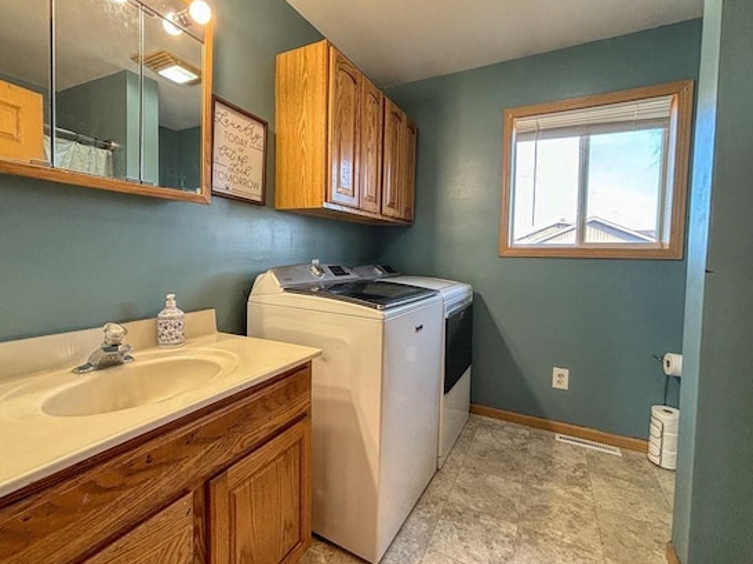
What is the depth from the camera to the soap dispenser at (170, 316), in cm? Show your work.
Edges: (169, 293), (171, 346)
Physical size across the line of sight ≈ 18.3 cm
Size in pixels = √((171 − 169)² + (346 − 293)²) = 53 px
Focal length ≈ 350 px
Depth = focal length × physical size ÷ size in pixels = 350 × 18.3 ÷ 53 = 120.8 cm
